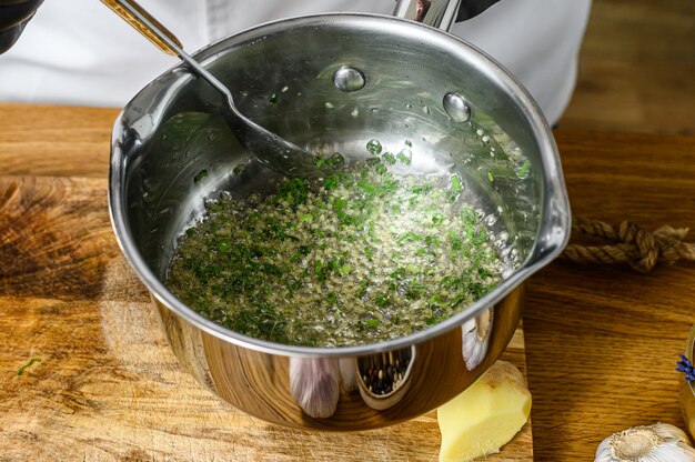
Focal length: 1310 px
Width of the pot rim please. Answer in cm. Answer in a sentence.
The pot rim is approximately 16.5 cm in width.
How far into the scene is the pot rim, counting from the camera (cm)? Answer in a sentence.
The camera sees the pot rim at a depth of 45.5 cm.
